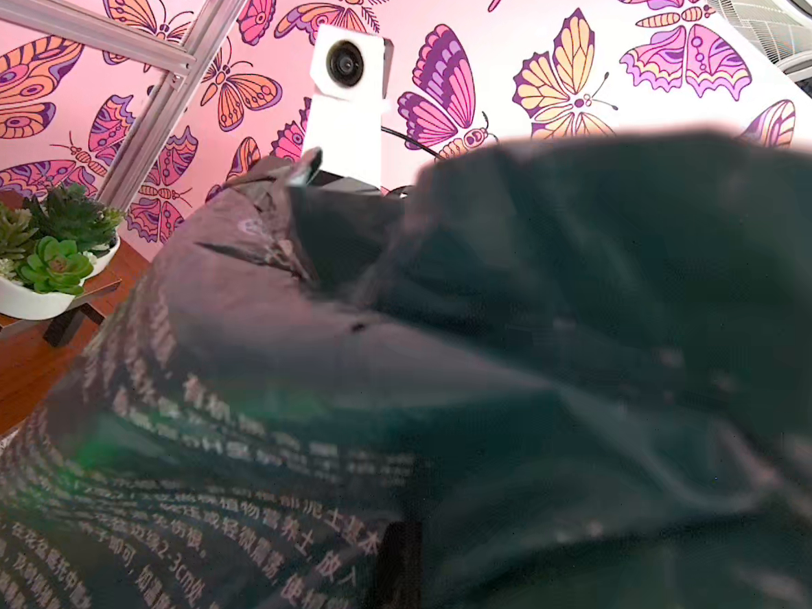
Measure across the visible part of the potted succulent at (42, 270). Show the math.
True size ≈ 11.6 cm
Endpoints: (40, 318), (48, 192)
Apparent size = sqrt((48 - 40)^2 + (318 - 192)^2) = 126 px
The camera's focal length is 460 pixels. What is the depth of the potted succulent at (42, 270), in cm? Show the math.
Depth = focal length * true size / apparent size = 460 * 11.6 / 126 = 42.3 cm
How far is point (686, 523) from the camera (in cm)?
7.7
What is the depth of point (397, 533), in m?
0.089
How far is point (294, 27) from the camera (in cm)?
71.1
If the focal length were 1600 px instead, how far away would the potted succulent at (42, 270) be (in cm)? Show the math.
Depth = focal length * true size / apparent size = 1600 * 11.6 / 126 = 147.3 cm
